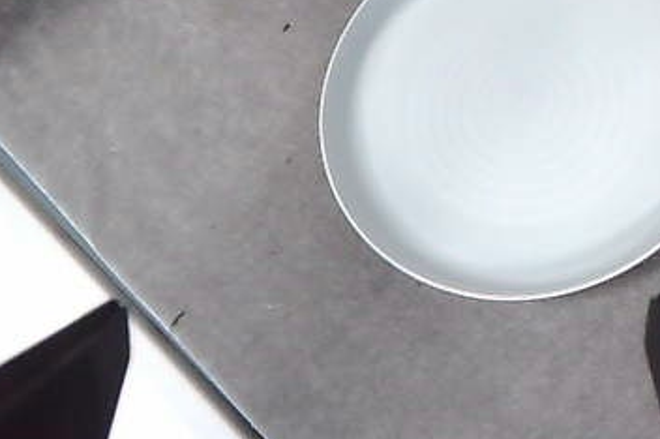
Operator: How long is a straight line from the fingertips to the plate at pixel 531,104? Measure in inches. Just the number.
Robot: 10.5
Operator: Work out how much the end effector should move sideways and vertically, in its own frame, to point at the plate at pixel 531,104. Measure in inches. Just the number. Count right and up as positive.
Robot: [2.5, -2.3]
